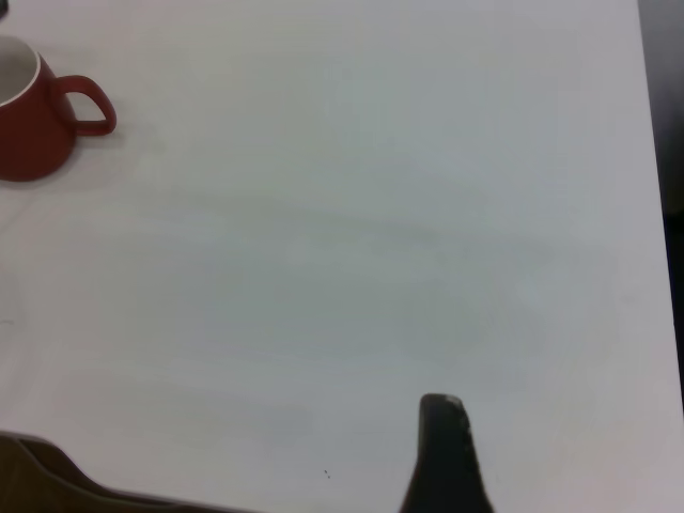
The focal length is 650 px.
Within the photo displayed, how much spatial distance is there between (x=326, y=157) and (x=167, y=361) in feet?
0.723

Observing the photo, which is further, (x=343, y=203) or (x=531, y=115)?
(x=531, y=115)

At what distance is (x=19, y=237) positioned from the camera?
521 millimetres

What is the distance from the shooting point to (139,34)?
62.7 cm

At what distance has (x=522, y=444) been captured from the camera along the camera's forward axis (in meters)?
0.459

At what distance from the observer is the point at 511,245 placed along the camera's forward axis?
53.4 centimetres

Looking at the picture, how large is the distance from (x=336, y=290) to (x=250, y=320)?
0.230 ft

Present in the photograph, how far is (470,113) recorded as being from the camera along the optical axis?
1.957 feet

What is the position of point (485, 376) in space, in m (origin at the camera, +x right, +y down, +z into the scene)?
(0.110, 0.085, 0.481)

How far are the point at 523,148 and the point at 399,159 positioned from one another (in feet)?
0.367

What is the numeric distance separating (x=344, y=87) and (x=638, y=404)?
0.364m

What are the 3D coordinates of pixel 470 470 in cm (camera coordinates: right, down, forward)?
(2.0, 3.1, 9.8)

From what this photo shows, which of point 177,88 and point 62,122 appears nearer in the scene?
point 62,122

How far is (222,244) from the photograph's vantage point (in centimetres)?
52.5

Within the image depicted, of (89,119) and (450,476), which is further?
(89,119)

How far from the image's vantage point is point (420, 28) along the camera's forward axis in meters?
0.645

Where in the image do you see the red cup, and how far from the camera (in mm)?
(37,112), 489 mm

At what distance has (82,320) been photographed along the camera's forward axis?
49.1cm
